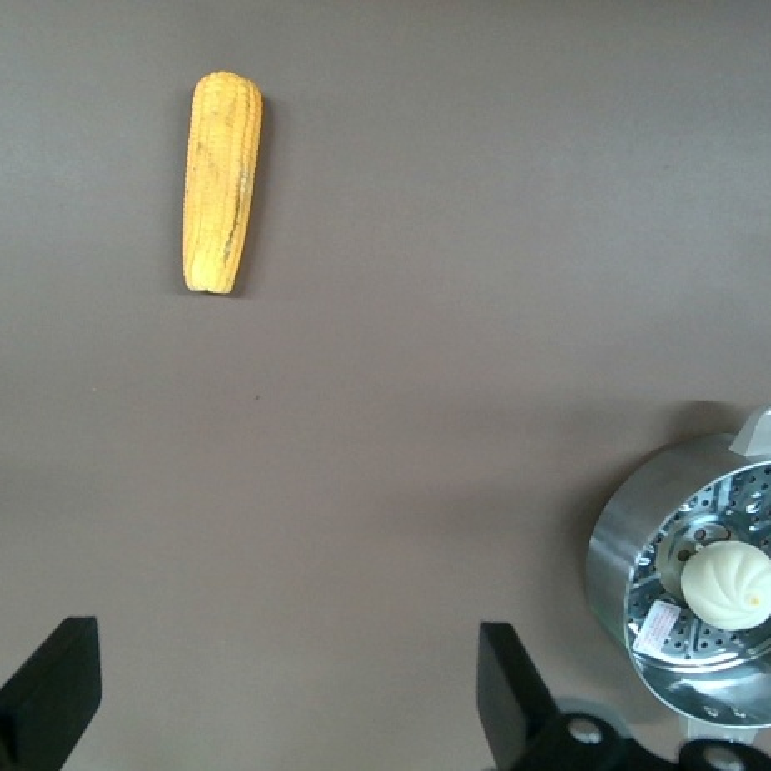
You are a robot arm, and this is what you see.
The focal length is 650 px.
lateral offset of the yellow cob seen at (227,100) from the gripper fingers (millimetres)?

Should be 63 millimetres left.

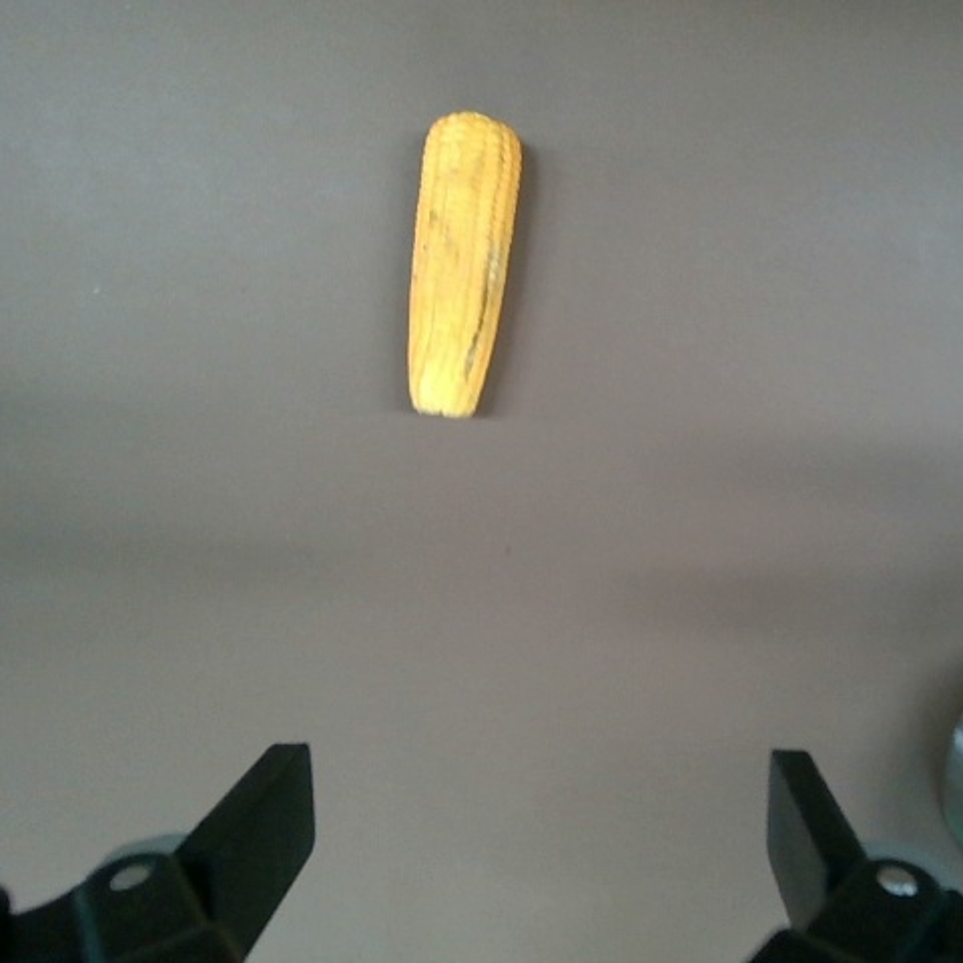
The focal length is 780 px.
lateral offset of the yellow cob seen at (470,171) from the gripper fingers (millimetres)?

Should be 51 millimetres left.

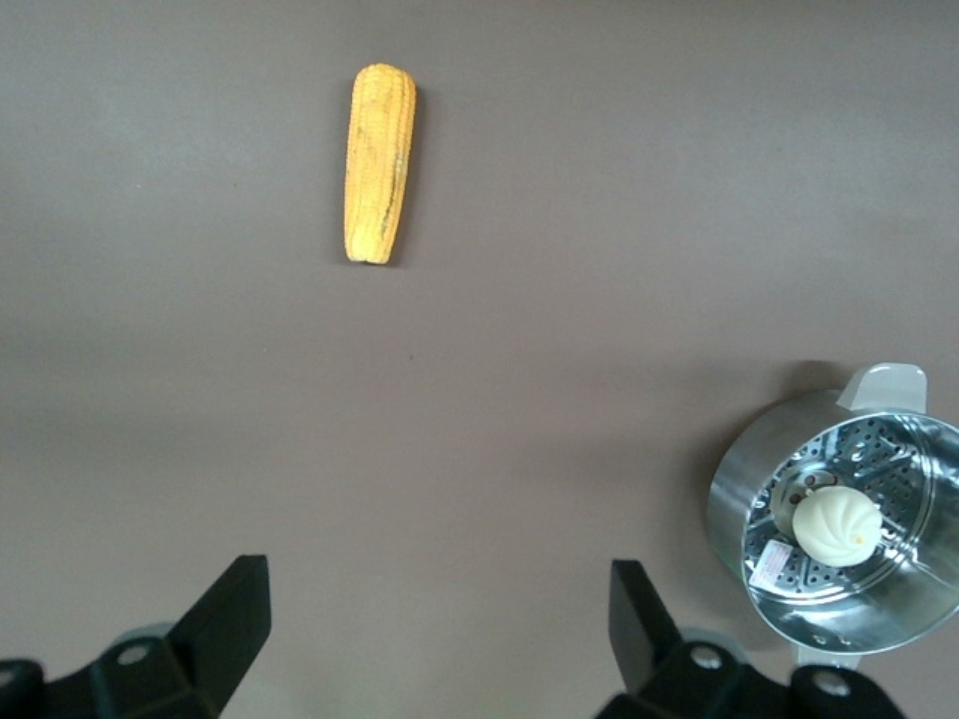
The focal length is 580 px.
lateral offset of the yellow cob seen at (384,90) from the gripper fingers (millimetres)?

Should be 63 millimetres left.

